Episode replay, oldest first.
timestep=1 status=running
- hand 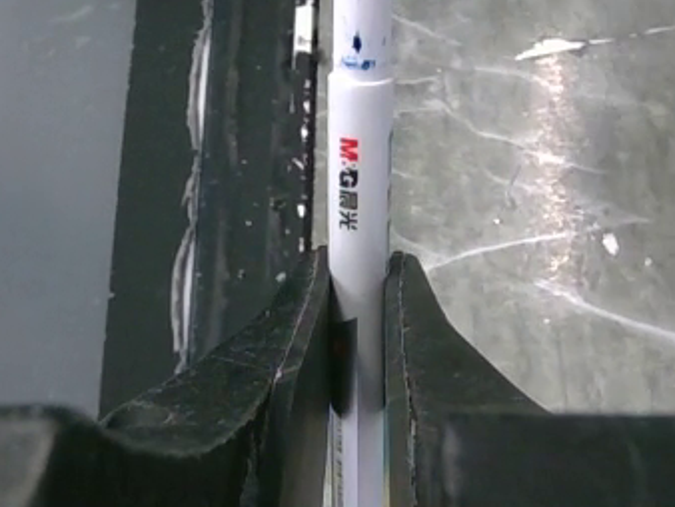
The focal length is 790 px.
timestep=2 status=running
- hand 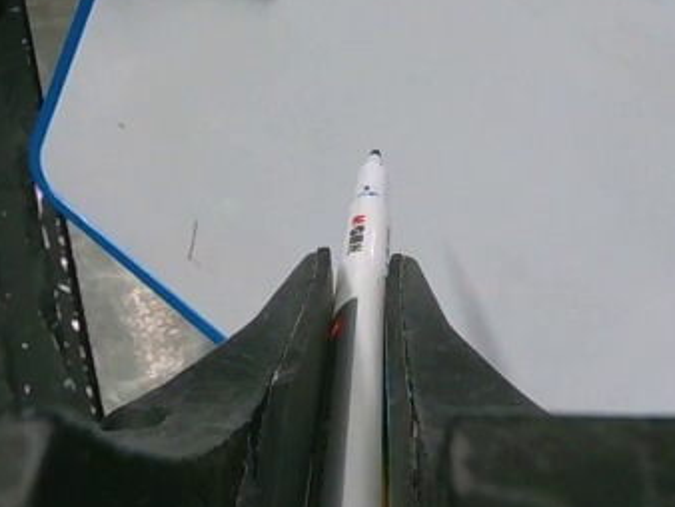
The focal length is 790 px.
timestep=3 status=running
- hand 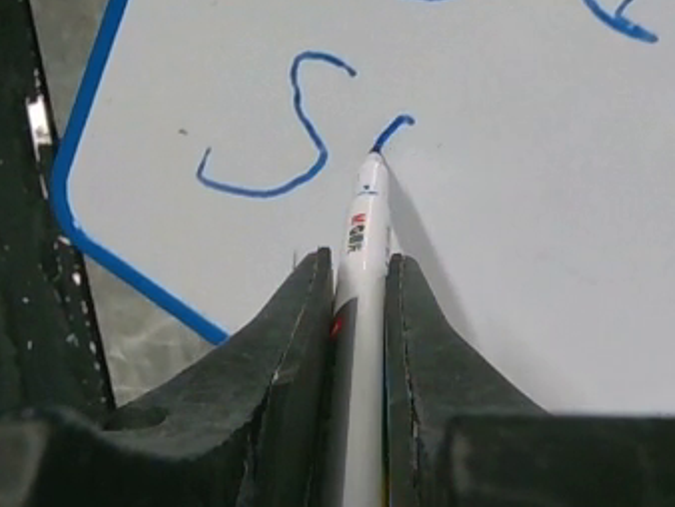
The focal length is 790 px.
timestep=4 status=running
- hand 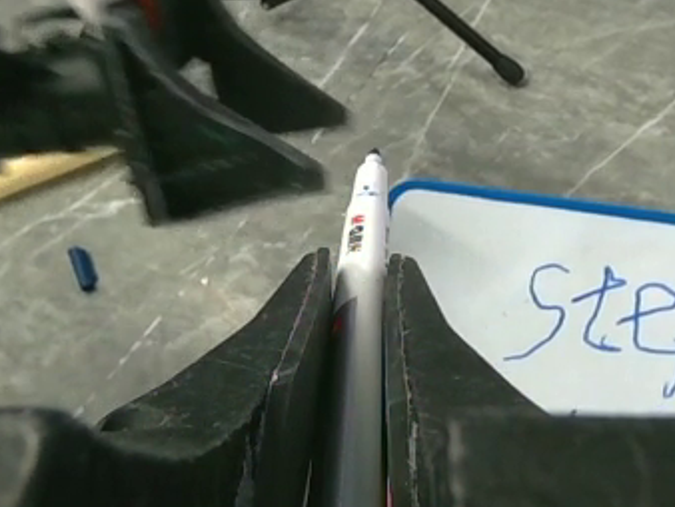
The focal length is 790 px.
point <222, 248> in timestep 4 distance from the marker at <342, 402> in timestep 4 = 0.54 metres.
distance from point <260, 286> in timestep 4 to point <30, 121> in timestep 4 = 0.26 metres.
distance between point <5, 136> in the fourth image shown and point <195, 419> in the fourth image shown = 0.37 metres.
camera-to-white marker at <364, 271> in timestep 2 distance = 0.14 metres.
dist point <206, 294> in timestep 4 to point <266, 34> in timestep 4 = 0.27 metres.
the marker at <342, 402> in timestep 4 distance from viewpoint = 0.11 metres.
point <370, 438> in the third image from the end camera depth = 0.11 metres.
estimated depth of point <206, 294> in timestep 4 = 0.62 metres.
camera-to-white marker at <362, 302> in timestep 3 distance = 0.13 metres.
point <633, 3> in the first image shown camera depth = 0.30 metres.
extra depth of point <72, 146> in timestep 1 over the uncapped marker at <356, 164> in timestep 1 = 0.33 metres.
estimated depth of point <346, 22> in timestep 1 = 0.11 metres.
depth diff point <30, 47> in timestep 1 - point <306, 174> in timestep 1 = 0.12 metres.
